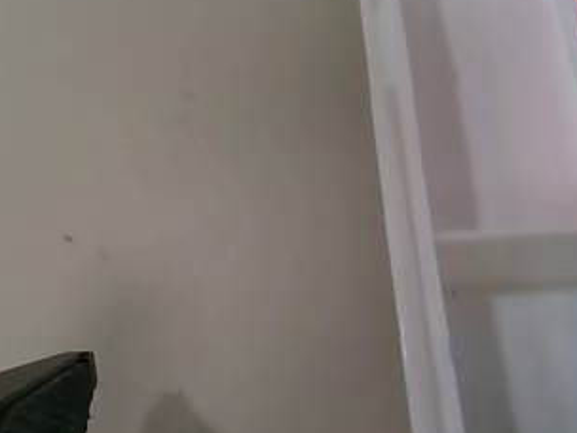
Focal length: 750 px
1. How far into the scene is point column 441, row 94, counting from the camera in centimetres? No need to be exact. Return JSON.
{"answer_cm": 15}
2. Let me know the depth of point column 418, row 342. (in centimetres) No need to be exact. Return JSON.
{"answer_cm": 10}
3. Does point column 238, row 230 lie beyond 5 cm of the camera? Return JSON.
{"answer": true}
4. Camera-to-point column 562, row 206 range in centimetres? No need to be exact. Return JSON.
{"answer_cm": 13}
5. Which has the larger distance to the camera, point column 551, row 295 or point column 192, row 111? Return JSON.
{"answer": "point column 192, row 111"}
6. Give me the depth of point column 141, row 308. (in centimetres) No need to be exact. Return JSON.
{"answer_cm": 12}
7. Using depth, how far is point column 238, row 230 from point column 141, row 308 in centimetres? No need to be exact. Return JSON.
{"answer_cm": 2}
8. So how far is point column 418, row 342 from point column 192, row 111 in centimetres? No need to be exact. Return JSON.
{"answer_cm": 6}
